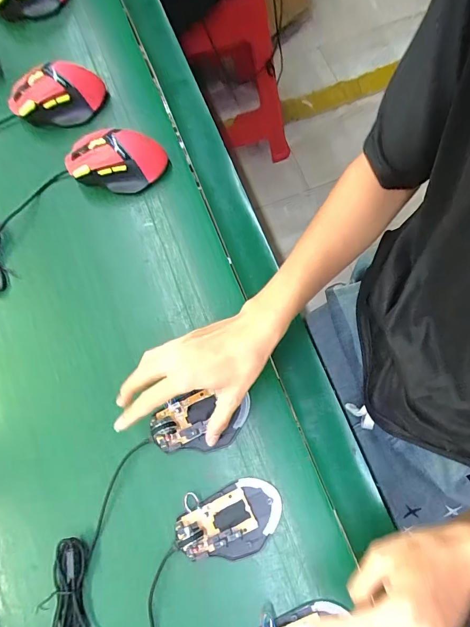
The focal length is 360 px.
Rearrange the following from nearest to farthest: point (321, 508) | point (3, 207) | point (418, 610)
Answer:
point (418, 610), point (321, 508), point (3, 207)

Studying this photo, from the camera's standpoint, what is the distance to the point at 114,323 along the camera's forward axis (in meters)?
0.46

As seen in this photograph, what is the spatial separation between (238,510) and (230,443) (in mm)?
72

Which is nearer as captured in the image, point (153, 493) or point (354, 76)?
point (153, 493)

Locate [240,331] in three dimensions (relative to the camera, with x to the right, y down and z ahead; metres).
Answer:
(0.008, 0.023, 0.354)

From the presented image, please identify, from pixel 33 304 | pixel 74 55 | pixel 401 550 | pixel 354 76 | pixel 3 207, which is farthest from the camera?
pixel 354 76

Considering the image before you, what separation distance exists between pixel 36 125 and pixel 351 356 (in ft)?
1.68

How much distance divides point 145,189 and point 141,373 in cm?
26.0

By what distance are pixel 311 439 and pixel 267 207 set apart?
109.0 centimetres

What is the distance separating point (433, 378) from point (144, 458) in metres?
0.32

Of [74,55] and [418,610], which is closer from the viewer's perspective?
[418,610]

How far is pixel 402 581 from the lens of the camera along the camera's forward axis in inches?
8.77

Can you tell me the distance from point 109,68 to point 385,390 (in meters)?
0.58

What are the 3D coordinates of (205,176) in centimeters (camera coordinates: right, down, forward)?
(-3.2, -16.8, 52.5)

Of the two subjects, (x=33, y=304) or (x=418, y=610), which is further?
(x=33, y=304)

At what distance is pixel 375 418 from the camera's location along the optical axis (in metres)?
0.41

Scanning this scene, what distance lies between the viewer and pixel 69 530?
0.38m

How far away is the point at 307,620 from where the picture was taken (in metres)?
0.30

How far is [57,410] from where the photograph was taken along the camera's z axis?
0.44 meters

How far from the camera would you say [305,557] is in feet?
1.08

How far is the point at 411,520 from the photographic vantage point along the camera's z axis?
16.29 inches

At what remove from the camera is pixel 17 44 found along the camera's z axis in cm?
65.5

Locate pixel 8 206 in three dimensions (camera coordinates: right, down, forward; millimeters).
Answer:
(-296, -130, 572)
